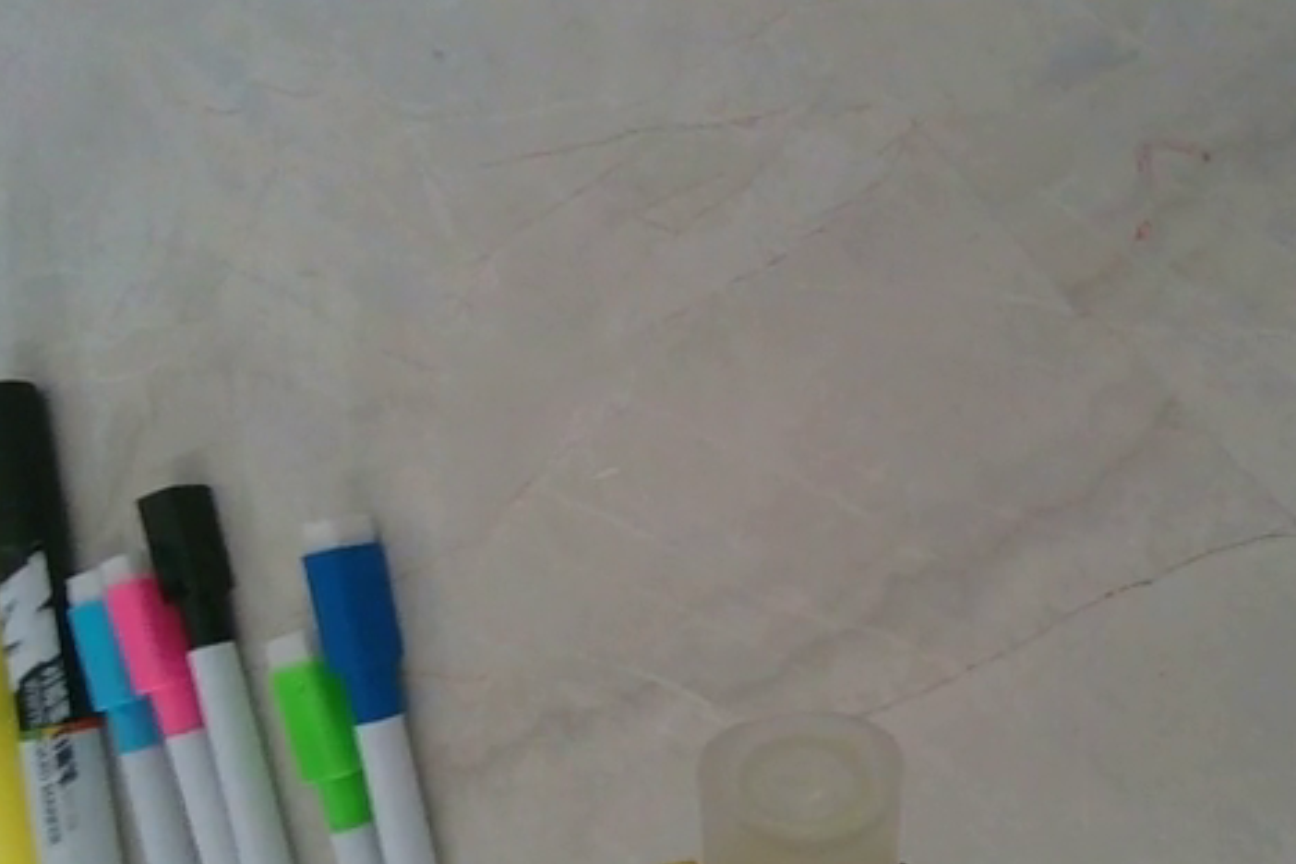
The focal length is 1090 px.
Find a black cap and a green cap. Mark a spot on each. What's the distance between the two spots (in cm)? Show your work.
Black cap: at (181, 527), depth ≈ 22.9 cm
Green cap: at (306, 688), depth ≈ 21.7 cm
Offset across the image ≈ 4.5 cm
Depth offset = 22.9 - 21.7 = 1.2 cm
Total distance = √(offset across the image² + depth offset²) = √(4.5² + 1.2²) = 4.7 cm
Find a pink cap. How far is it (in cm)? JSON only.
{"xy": [150, 638], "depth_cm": 23.2}
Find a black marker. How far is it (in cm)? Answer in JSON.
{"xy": [9, 422], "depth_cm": 24.7}
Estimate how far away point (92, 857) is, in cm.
24.8
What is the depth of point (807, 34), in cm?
17.7
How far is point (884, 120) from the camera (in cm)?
17.4
